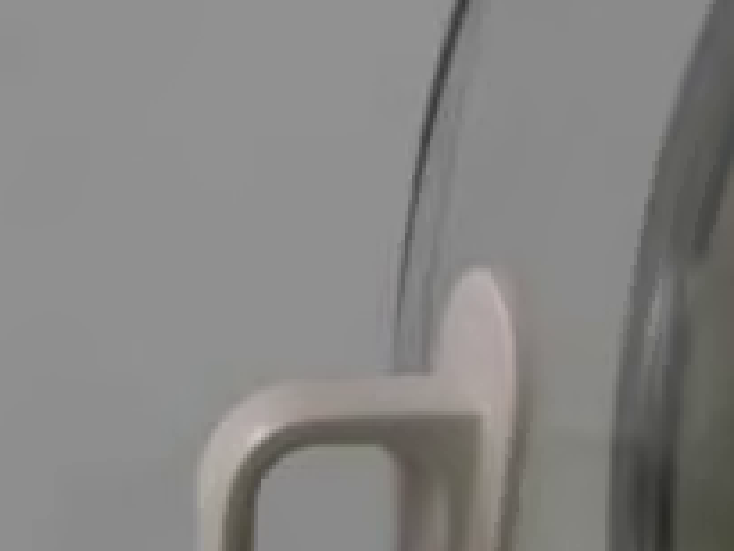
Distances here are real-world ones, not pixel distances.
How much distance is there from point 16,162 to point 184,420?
137 mm

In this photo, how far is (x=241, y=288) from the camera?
1.707 ft

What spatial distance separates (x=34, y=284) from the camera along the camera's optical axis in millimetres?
508

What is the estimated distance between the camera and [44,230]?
508mm

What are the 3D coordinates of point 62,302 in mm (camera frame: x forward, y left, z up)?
(510, 136, -12)

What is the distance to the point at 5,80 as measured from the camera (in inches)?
19.80

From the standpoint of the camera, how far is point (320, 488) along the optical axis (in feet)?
1.735

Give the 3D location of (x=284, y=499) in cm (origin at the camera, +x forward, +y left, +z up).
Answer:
(52.8, 3.8, -10.1)

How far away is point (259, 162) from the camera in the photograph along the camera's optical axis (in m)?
0.519

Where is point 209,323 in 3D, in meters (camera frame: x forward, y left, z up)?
(0.519, 0.071, -0.022)

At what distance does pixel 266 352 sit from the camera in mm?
523

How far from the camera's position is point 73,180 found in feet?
1.669

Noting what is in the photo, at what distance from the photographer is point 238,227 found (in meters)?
0.519
